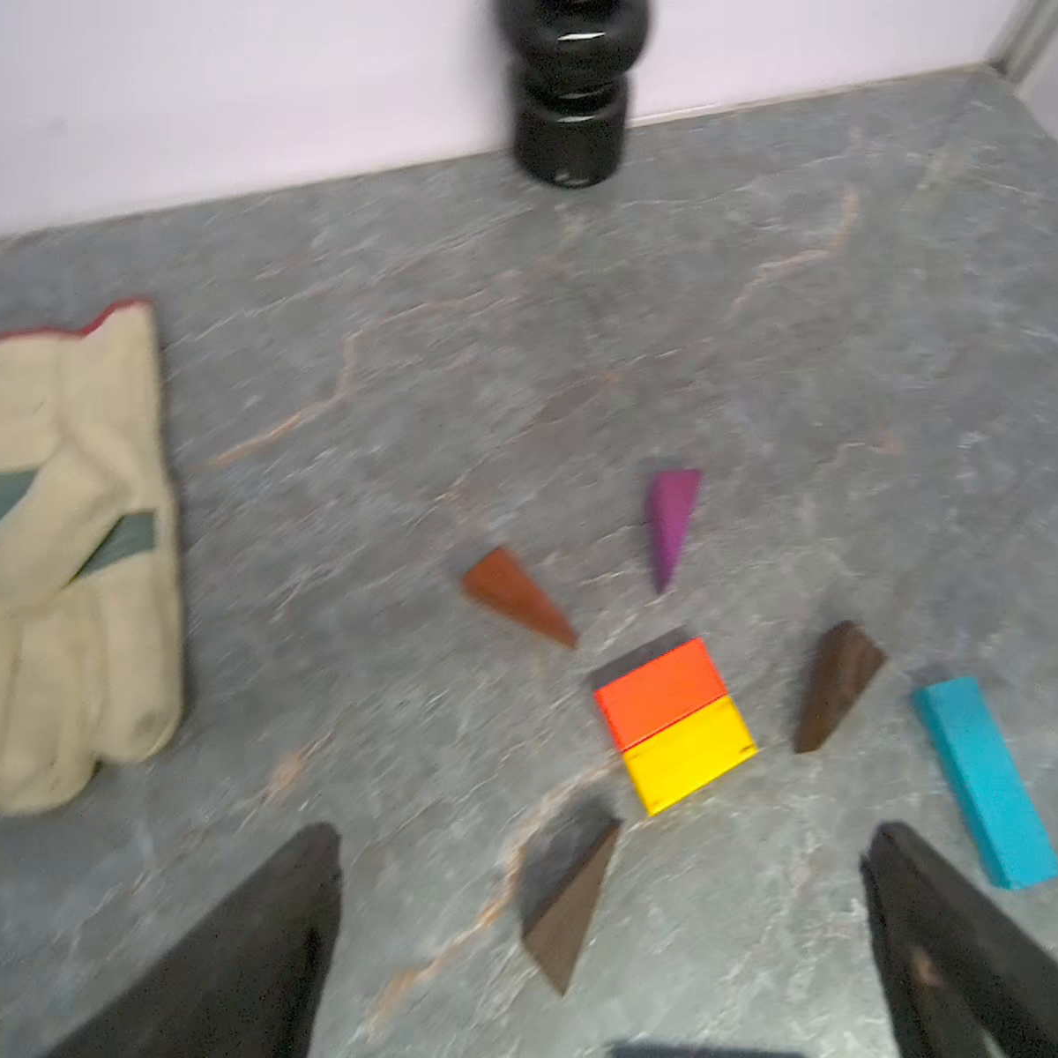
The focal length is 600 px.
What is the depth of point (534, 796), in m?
0.284
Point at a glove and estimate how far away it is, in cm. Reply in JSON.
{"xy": [15, 674], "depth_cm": 27.3}
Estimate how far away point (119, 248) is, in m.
0.385
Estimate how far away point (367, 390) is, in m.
0.361
